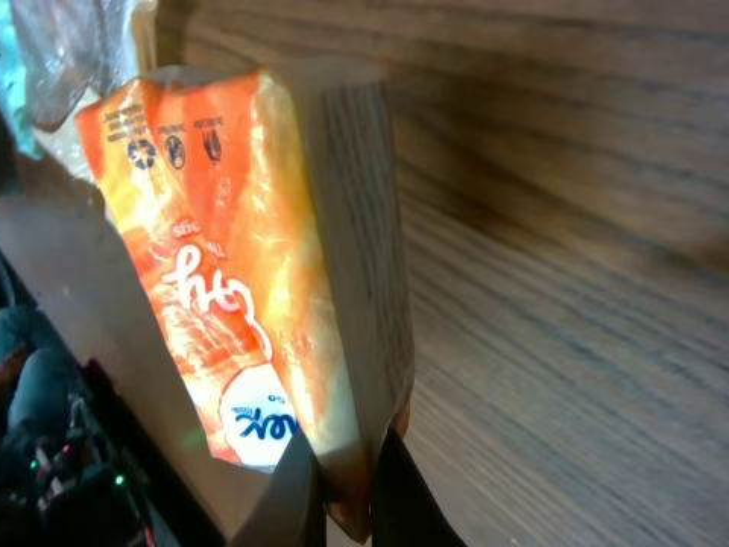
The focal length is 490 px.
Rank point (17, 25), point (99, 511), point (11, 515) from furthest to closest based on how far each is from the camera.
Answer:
point (99, 511) > point (11, 515) > point (17, 25)

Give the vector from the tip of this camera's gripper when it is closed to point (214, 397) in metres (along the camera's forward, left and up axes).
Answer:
(0.007, 0.030, 0.009)

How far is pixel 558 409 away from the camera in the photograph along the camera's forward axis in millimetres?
127

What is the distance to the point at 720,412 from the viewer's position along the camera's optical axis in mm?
100

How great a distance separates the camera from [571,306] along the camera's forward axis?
115mm

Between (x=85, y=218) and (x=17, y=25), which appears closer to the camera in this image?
(x=17, y=25)

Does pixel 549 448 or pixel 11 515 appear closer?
pixel 549 448

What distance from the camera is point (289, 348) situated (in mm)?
73

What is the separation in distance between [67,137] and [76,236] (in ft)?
0.601

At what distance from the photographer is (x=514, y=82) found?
108mm

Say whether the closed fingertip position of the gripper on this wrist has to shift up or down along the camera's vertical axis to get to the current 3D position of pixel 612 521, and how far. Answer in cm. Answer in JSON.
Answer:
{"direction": "down", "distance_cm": 3.0}

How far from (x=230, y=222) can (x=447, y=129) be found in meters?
0.071

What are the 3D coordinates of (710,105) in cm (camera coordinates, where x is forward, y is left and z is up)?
(8.5, -6.0, 2.9)

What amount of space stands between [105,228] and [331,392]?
322 millimetres

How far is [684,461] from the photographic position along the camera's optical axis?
109mm

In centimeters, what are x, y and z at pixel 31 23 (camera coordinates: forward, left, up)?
(21.8, 15.0, 11.2)

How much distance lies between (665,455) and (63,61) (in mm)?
272

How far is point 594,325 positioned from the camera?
11.3 centimetres

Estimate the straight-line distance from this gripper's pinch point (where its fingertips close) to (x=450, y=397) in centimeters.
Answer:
6.5

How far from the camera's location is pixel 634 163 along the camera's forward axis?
96 mm

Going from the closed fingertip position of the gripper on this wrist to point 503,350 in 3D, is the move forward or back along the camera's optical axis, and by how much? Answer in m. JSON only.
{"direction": "forward", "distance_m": 0.039}

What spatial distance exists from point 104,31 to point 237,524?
0.315 meters

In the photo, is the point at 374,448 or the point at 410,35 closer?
the point at 374,448

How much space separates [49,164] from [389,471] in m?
0.420

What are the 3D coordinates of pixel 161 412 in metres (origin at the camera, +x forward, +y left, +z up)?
(0.388, 0.160, -0.110)

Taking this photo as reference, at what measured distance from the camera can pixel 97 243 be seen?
364 millimetres

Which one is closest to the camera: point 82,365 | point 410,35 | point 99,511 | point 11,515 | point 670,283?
point 670,283
